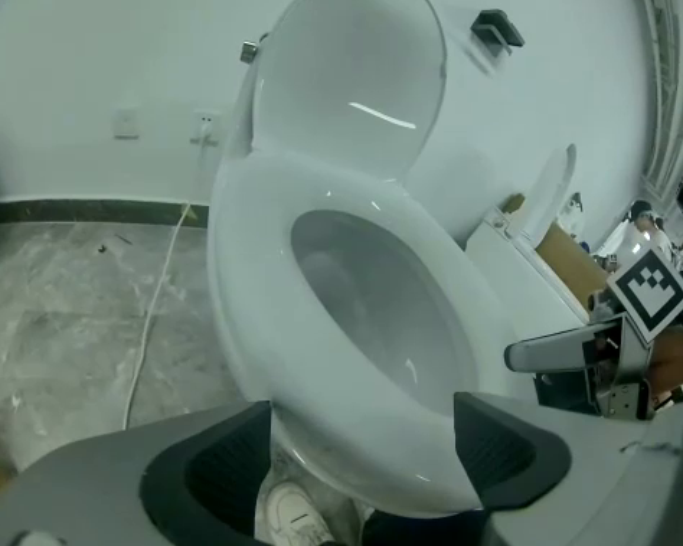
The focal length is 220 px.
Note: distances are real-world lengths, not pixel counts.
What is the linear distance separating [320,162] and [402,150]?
6.93 inches

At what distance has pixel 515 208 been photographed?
1.031 m

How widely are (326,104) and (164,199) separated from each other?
63.2 centimetres

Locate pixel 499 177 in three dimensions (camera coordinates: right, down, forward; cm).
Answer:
(80.5, -50.7, 92.6)

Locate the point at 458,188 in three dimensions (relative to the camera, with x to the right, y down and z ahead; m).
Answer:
(0.551, -0.412, 0.923)

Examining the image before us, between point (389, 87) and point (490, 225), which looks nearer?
point (389, 87)

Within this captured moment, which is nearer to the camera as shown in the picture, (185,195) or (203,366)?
(203,366)

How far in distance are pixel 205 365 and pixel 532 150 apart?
5.342ft

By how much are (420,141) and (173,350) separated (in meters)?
0.712

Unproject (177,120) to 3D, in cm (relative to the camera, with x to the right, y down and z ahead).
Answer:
(-46.1, -43.3, 47.0)

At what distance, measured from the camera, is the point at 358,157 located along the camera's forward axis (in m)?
0.388

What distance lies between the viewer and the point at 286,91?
0.940ft

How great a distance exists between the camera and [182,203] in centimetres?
64.0

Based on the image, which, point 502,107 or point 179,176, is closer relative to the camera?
point 179,176

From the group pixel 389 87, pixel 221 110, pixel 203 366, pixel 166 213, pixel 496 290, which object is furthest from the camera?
pixel 496 290

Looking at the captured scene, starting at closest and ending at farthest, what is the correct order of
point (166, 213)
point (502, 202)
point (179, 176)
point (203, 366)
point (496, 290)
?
point (203, 366) < point (179, 176) < point (166, 213) < point (496, 290) < point (502, 202)

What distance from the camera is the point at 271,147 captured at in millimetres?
321

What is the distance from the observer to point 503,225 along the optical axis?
0.764 m

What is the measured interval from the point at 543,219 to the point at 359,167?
1051 millimetres

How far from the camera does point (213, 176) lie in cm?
62.2

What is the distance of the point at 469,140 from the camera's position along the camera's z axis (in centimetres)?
75.3

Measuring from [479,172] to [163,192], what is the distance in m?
1.281

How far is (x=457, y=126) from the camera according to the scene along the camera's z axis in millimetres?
701
